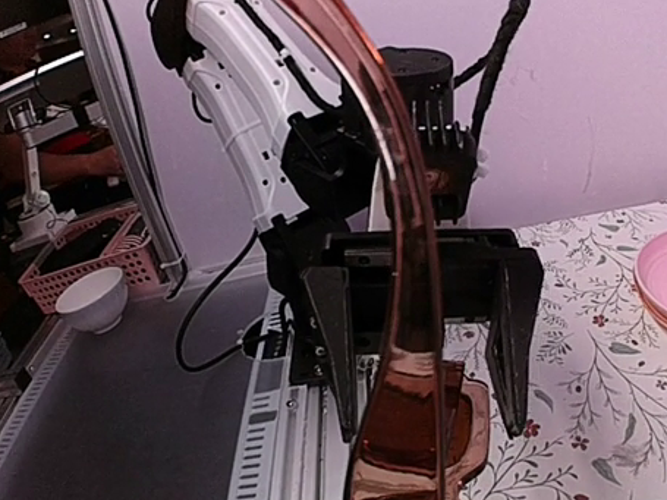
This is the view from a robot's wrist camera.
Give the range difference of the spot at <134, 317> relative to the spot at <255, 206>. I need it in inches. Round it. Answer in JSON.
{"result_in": 9}
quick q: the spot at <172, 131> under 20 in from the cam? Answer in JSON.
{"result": false}
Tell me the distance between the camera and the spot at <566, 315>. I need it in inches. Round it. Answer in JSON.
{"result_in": 19}
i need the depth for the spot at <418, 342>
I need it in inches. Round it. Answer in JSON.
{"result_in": 3}
